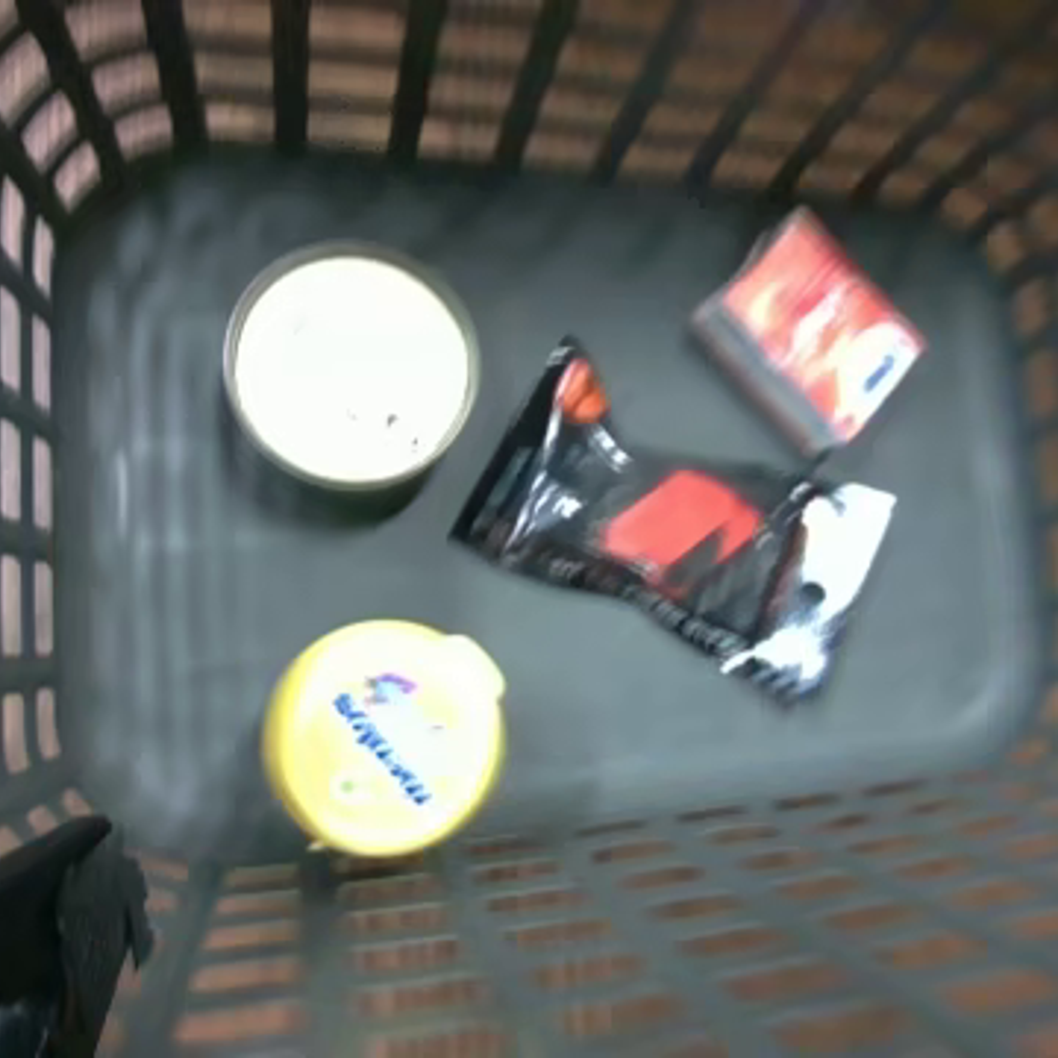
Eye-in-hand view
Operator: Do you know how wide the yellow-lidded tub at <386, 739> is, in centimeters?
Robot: 5.5 cm.
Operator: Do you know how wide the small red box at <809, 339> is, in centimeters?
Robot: 7.4 cm.
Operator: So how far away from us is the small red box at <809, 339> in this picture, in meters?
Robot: 0.350 m.
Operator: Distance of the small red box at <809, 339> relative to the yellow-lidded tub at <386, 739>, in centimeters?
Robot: 21.4 cm.
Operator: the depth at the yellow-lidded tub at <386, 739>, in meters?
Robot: 0.224 m.
